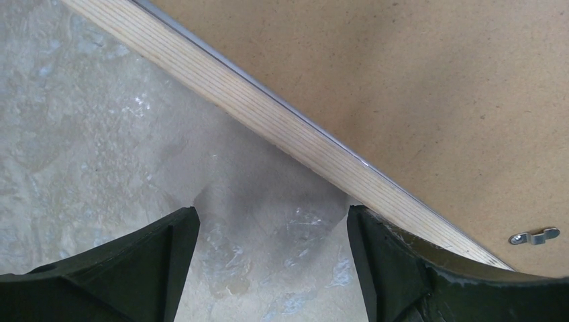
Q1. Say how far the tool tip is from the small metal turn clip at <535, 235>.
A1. About 152 mm from the small metal turn clip at <535, 235>.

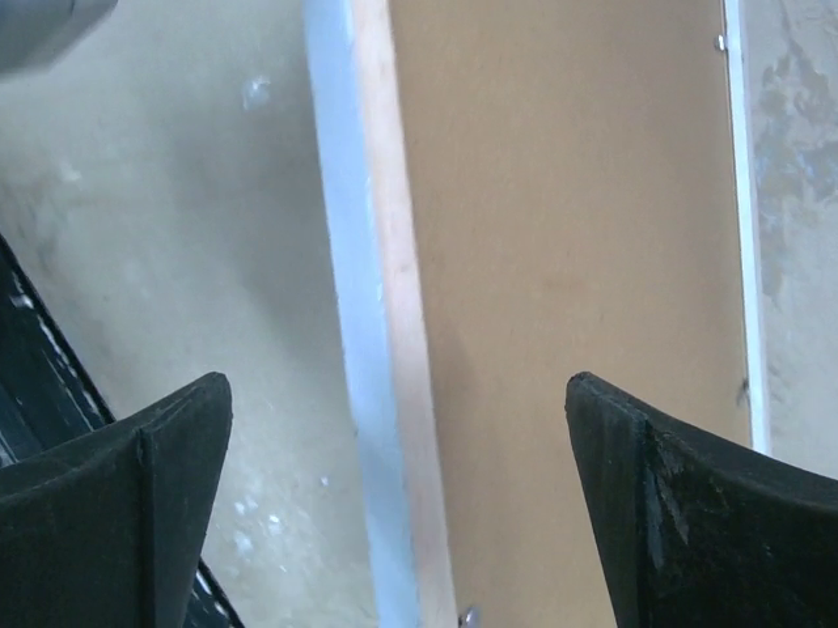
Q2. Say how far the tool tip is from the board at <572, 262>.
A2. About 101 mm from the board at <572, 262>.

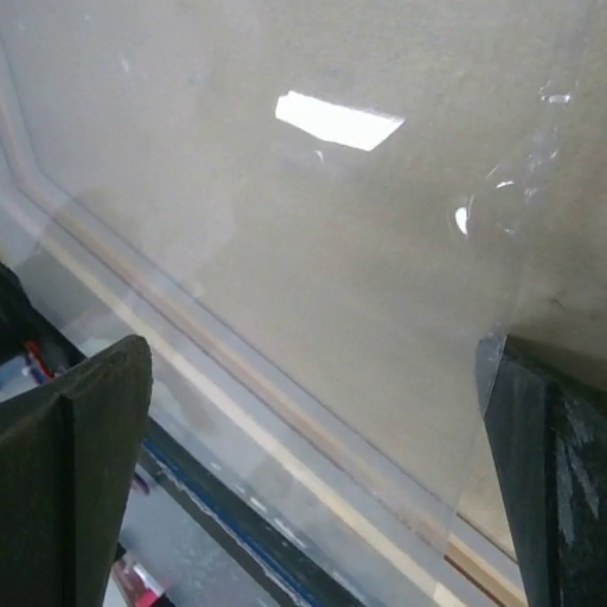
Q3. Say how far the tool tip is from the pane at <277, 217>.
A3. About 51 mm from the pane at <277, 217>.

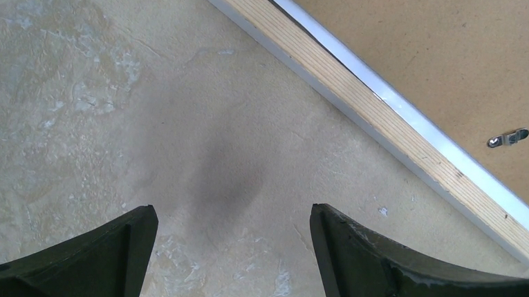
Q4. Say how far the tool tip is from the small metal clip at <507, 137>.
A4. About 201 mm from the small metal clip at <507, 137>.

